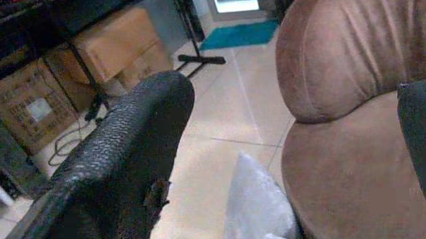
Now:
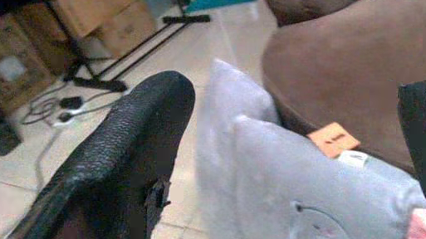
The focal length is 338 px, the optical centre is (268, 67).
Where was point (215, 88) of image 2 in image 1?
[243, 192]
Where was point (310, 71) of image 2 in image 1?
[326, 194]
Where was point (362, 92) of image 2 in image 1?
[369, 229]
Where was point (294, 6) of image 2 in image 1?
[311, 113]
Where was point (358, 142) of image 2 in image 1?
out of view
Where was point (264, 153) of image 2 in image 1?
out of view
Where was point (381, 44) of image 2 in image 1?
[386, 177]
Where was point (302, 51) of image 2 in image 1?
[319, 167]
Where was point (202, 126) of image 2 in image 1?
[231, 223]
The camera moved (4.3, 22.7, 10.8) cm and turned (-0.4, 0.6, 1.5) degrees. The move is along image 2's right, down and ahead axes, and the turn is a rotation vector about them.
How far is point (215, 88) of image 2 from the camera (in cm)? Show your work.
Same point in image 1: (243, 192)
Lens distortion: small
Without the rotation = (243, 192) rotated by (0.4, -0.6, -1.5) degrees = (243, 190)
Disparity in y = 190 - 88 = 102 px
Pixels from centre = 190 - 67 = 123 px
Depth = (focal length * move down - pixels from centre * move ahead) / disparity = (338 * 22.7 - 123 * 10.8) / 102 = (7672.6 - 1328.4) / 102 = 6344.2 / 102 = 62.2 cm
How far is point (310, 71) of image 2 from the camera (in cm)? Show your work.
Same point in image 1: (326, 194)
Lens distortion: small
Without the rotation = (326, 194) rotated by (0.4, -0.6, -1.5) degrees = (325, 190)
Disparity in y = 190 - 71 = 119 px
Pixels from centre = 190 - 67 = 123 px
Depth = (focal length * move down - pixels from centre * move ahead) / disparity = (338 * 22.7 - 123 * 10.8) / 119 = (7672.6 - 1328.4) / 119 = 6344.2 / 119 = 53.3 cm
